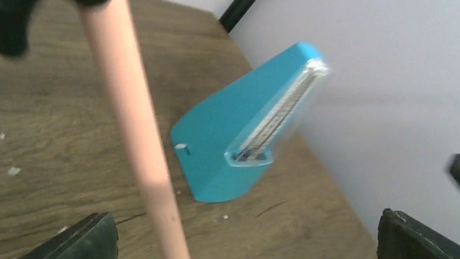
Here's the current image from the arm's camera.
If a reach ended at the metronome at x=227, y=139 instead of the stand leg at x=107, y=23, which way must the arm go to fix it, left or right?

left

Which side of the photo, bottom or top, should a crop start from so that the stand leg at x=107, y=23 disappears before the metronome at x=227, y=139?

top

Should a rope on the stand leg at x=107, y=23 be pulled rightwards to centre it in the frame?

yes

